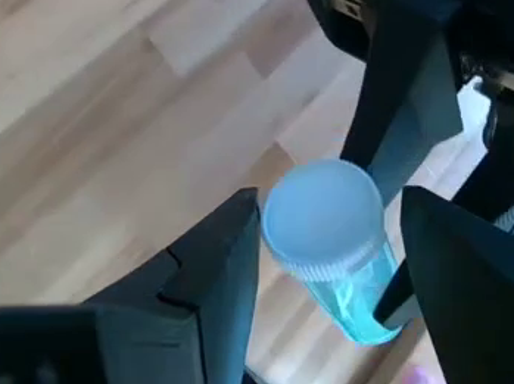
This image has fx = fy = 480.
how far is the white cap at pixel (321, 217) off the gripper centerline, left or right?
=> left by 4 mm
